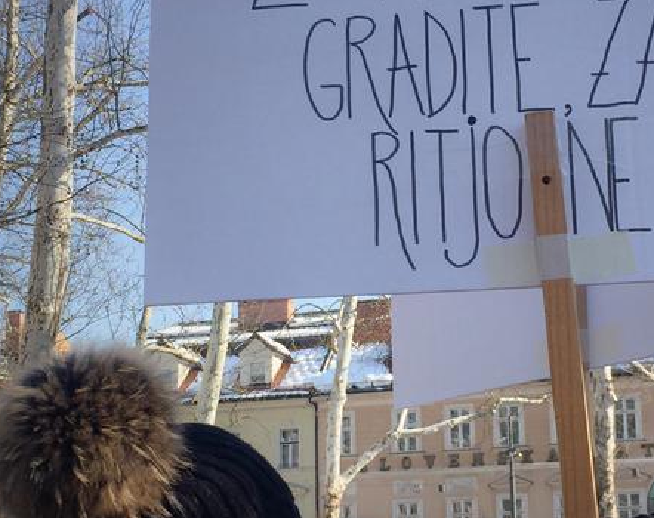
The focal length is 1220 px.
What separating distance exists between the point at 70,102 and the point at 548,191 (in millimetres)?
8733

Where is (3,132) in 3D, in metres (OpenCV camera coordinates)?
(-3.03, -1.20, 12.01)

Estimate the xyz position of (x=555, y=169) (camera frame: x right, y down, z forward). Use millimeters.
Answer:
(403, -158, 2118)

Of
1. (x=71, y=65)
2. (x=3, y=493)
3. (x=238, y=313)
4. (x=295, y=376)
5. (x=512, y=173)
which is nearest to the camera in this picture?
(x=3, y=493)

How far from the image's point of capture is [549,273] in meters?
2.06

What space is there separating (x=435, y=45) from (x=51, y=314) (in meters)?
8.28

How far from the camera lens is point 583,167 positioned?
7.42 feet

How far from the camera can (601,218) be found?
2228 mm

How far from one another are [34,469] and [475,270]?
862 mm

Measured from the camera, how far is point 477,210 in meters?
2.24

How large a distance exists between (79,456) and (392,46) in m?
1.07

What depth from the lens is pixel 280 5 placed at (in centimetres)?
247

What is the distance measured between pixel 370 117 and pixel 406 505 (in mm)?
49982

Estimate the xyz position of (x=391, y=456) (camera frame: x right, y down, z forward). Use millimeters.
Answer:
(2761, 8365, 51764)

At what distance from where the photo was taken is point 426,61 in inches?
92.7

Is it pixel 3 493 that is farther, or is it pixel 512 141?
pixel 512 141

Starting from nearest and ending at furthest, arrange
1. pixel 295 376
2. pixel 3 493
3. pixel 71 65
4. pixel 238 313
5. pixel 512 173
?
pixel 3 493, pixel 512 173, pixel 71 65, pixel 238 313, pixel 295 376

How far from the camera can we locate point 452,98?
232 centimetres

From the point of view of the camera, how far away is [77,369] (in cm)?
179

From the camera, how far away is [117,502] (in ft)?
5.43

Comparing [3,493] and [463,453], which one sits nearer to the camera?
[3,493]

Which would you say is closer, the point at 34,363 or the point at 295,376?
the point at 34,363

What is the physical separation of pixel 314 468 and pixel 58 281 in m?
36.8
